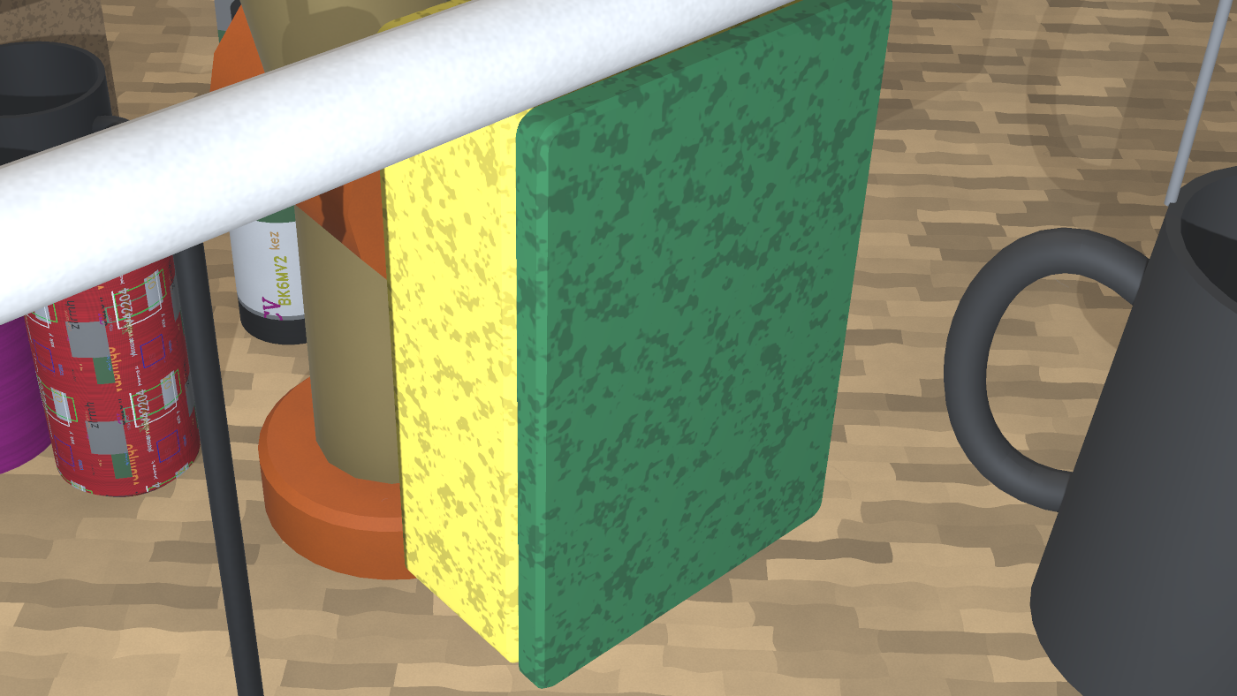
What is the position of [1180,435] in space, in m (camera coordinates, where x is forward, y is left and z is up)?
(0.332, -0.112, -0.018)

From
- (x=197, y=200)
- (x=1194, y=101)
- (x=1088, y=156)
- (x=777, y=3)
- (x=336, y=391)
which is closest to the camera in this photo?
(x=197, y=200)

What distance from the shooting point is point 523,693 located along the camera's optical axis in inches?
25.41

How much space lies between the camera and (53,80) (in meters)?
0.867

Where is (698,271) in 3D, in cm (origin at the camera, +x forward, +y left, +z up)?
(23.3, -1.1, 1.1)

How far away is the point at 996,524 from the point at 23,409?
1.409 feet

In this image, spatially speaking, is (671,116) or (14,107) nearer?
(671,116)

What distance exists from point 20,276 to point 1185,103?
1.008 m

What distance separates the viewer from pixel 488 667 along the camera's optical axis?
656mm

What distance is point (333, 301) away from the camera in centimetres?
63.9

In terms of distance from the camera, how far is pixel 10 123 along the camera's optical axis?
2.605 ft

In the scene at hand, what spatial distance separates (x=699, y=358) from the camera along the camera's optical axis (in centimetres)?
24.3

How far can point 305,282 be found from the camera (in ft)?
2.140

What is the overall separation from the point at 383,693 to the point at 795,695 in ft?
0.525

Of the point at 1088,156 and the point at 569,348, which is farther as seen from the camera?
the point at 1088,156

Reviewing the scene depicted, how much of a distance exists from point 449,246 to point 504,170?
2.1 cm

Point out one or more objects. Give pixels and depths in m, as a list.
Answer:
- mug (1140, 458): 0.344 m

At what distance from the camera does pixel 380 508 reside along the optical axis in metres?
0.675
